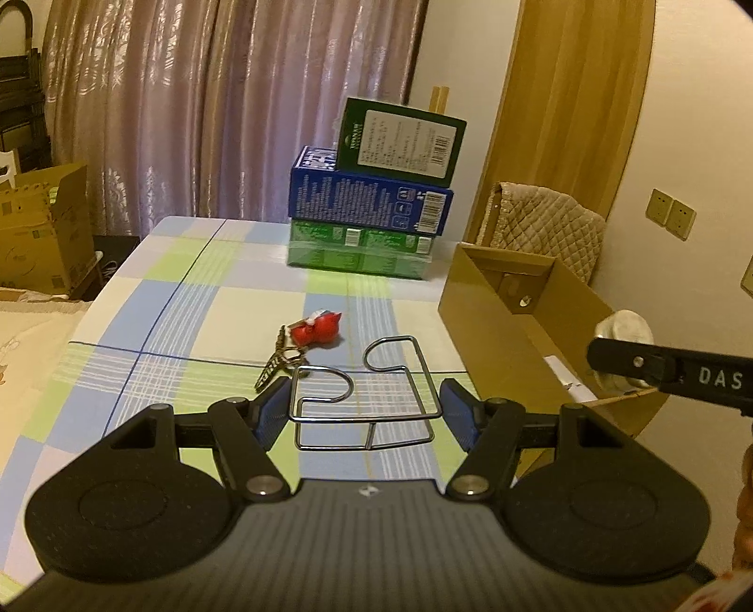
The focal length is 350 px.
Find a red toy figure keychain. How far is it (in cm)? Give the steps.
Location: (320, 328)
Opposite edges: (289, 331), (338, 325)
Size in the image = √((338 - 289)² + (331 - 325)²) = 49 px
Physical size ≈ 6.7 cm
Distance from the camera = focal length × physical size / size in the image = 350 × 6.7 / 49 = 47.9 cm
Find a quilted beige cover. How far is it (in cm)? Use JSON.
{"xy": [540, 220], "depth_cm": 83.1}
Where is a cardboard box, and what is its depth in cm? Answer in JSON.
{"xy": [550, 304], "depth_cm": 59.6}
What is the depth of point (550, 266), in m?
0.581
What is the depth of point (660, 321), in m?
0.726
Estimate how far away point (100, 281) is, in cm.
112.6
